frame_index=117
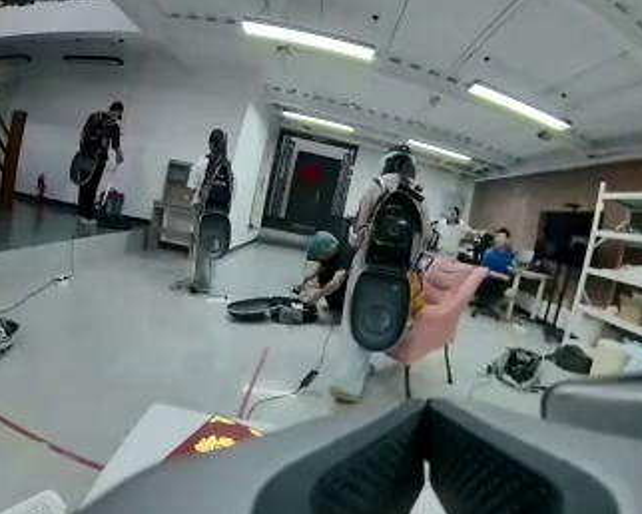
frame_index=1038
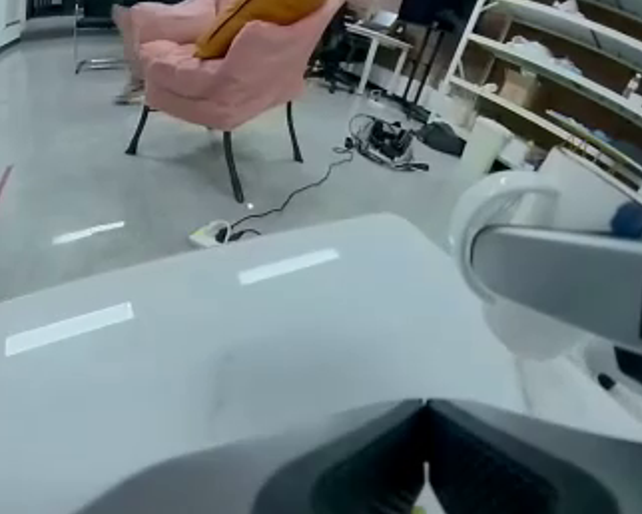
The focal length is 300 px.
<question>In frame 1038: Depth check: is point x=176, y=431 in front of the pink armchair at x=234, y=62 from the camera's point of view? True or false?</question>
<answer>true</answer>
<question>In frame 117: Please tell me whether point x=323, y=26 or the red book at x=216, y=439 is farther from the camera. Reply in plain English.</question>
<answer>Point x=323, y=26 is farther.</answer>
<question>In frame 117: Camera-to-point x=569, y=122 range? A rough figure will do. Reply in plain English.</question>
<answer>222 cm from the camera.</answer>
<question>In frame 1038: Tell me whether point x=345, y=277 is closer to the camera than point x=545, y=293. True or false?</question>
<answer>false</answer>
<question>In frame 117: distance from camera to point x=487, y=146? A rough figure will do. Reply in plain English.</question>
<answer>It's about 478 cm away.</answer>
